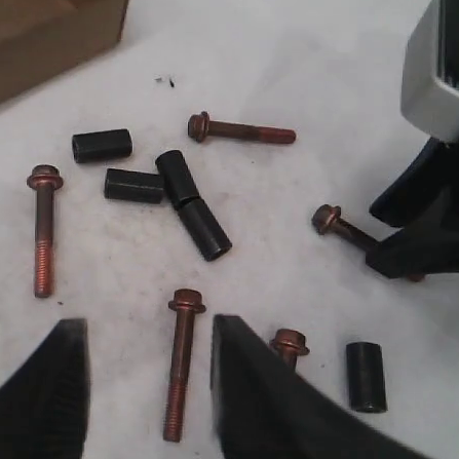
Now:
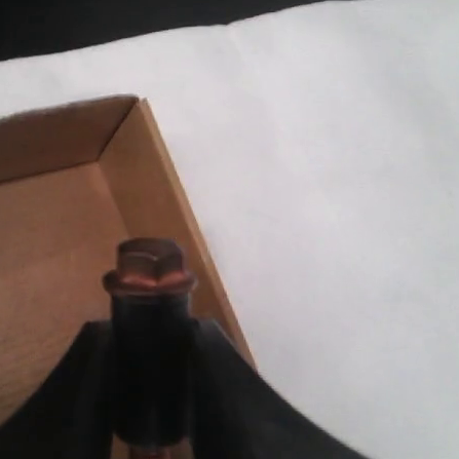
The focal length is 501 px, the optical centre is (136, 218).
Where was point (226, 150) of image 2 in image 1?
out of view
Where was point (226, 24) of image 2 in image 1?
out of view
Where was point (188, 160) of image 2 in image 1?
out of view
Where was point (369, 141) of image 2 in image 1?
out of view
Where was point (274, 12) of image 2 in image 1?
out of view
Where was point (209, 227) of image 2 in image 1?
out of view
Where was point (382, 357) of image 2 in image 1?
out of view
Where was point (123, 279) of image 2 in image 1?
moved
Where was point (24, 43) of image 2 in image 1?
out of view
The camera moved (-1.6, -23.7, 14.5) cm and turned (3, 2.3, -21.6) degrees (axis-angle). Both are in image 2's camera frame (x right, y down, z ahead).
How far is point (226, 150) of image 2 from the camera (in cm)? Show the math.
Match in image 1: out of view, so can't triangulate
Estimated depth ~ 26.2 cm
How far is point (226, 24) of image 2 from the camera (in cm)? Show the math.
Match in image 1: out of view, so can't triangulate
Estimated depth ~ 29.7 cm
